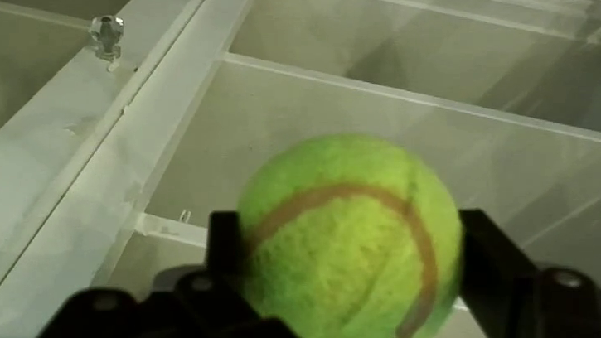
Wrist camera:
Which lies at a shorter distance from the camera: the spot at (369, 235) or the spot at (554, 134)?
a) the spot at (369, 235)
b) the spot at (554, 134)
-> a) the spot at (369, 235)
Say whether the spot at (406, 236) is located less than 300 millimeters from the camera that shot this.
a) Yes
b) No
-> a) Yes
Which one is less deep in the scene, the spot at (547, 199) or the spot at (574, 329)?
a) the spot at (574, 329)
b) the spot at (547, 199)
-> a) the spot at (574, 329)
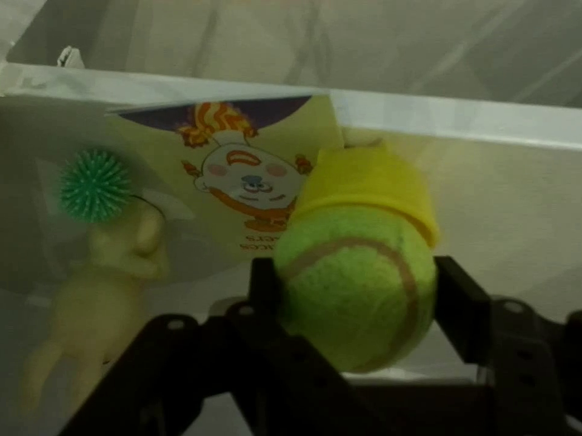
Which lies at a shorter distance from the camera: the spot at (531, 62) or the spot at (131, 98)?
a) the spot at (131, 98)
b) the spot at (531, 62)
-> a) the spot at (131, 98)
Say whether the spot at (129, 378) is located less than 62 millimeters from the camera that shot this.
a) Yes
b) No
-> b) No
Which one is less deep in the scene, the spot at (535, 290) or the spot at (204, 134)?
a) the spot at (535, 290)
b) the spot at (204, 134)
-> b) the spot at (204, 134)
